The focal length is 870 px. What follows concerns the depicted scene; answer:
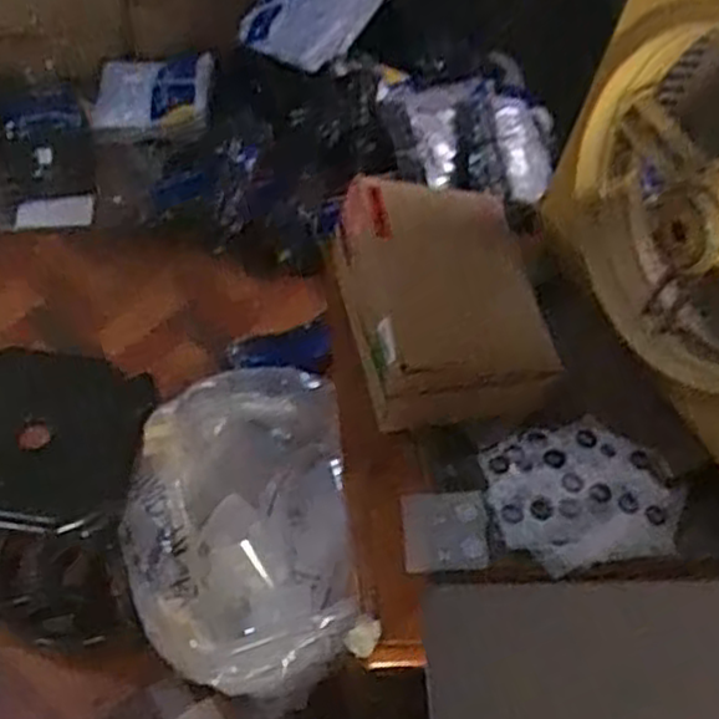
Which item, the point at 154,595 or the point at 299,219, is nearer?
the point at 154,595

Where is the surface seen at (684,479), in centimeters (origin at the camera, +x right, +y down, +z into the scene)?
(36.7, 14.7, 104.4)

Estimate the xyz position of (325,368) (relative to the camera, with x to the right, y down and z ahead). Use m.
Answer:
(-0.055, 0.021, 1.275)

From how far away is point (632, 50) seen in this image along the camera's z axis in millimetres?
979

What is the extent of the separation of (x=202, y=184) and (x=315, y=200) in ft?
0.797

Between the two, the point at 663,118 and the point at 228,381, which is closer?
the point at 663,118

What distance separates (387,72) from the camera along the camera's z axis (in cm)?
195.6

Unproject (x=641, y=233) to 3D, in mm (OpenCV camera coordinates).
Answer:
(323, -134, 1129)

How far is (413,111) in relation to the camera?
1902 mm

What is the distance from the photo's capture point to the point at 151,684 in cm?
135.1

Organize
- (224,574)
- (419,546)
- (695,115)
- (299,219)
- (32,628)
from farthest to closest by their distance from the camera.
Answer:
1. (299,219)
2. (32,628)
3. (224,574)
4. (695,115)
5. (419,546)

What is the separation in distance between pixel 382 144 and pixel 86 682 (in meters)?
1.222

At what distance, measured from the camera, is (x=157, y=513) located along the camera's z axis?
112.2 cm

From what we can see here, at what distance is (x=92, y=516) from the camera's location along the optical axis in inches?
43.95

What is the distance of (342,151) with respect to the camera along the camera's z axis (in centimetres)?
196.0

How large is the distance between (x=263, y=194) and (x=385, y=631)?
1275mm

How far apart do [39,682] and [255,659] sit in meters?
0.503

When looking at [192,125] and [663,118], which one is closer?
[663,118]

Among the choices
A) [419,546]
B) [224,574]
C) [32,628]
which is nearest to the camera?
[419,546]

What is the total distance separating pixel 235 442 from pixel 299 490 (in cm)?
11.9

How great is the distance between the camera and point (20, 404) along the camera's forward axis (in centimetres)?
116.9

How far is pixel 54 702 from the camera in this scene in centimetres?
132.4

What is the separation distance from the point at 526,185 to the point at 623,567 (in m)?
1.082
